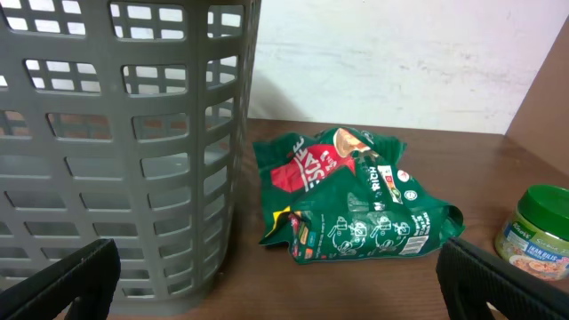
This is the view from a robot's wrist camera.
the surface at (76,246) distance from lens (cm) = 17
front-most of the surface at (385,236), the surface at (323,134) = surface at (385,236)
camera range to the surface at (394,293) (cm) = 28
